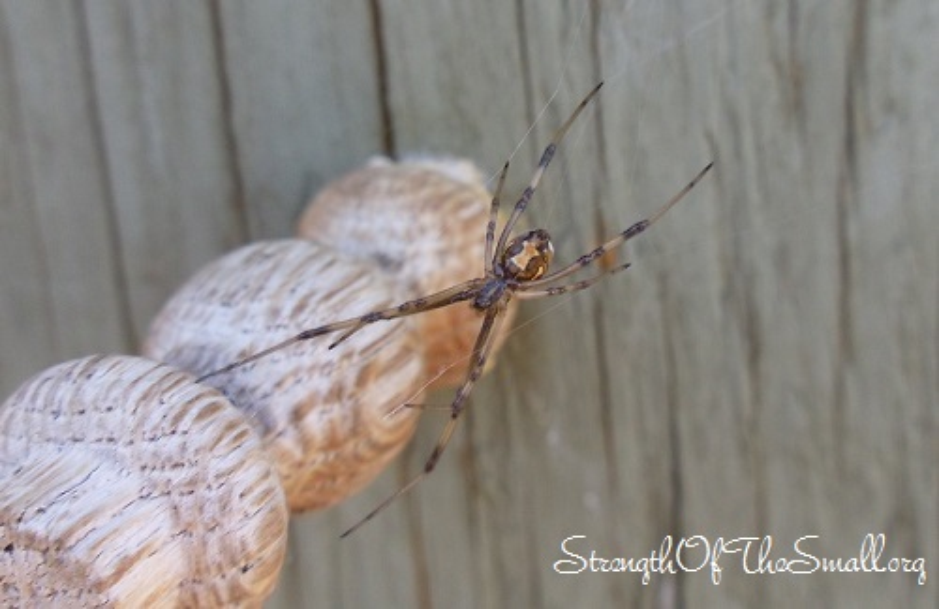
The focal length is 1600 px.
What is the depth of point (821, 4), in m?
0.077
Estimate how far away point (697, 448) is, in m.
0.083
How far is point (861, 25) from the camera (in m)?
0.077
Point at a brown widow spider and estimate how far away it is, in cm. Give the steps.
Pixel: (489, 290)
Edge pixels: (342, 534), (710, 166)
Apparent size = sqrt((710 - 342)**2 + (534 - 166)**2) = 520 px
True size ~ 2.7 cm
Distance = focal length * true size / apparent size = 1600 * 2.7 / 520 = 8.3 cm
